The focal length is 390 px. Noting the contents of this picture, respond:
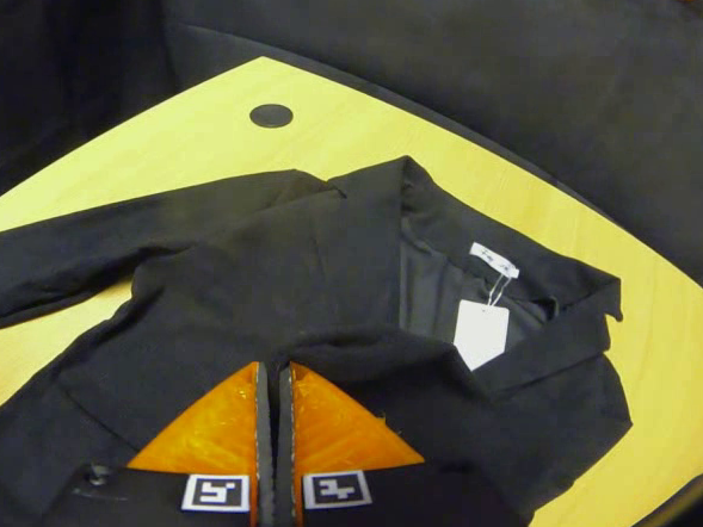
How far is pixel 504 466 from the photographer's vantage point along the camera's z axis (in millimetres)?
234

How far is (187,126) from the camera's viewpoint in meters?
0.435

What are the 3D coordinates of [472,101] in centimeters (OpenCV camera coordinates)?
(18.9, -25.9, 51.7)

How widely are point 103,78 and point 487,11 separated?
0.752m

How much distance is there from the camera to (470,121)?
541mm

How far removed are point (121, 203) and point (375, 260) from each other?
246 mm

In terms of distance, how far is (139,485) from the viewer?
62 millimetres

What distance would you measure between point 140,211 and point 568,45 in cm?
54.9

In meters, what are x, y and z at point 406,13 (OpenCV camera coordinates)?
(0.103, -0.398, 0.458)

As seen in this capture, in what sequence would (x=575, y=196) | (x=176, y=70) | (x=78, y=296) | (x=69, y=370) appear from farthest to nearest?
1. (x=176, y=70)
2. (x=575, y=196)
3. (x=78, y=296)
4. (x=69, y=370)

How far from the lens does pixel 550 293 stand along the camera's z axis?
12.99 inches

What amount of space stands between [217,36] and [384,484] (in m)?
0.854

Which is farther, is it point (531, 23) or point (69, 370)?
point (531, 23)

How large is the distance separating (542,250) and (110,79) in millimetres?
873

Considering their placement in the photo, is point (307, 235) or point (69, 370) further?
point (307, 235)

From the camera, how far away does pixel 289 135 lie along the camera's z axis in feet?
1.461

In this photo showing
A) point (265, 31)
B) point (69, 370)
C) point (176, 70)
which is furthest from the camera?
point (176, 70)

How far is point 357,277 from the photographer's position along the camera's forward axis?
0.323m

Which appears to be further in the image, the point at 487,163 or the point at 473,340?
the point at 487,163

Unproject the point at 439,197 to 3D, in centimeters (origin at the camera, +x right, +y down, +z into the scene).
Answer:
(9.4, -7.6, 40.0)

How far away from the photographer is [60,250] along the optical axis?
10.71 inches

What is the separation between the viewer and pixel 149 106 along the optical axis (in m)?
0.789

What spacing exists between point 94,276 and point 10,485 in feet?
0.708
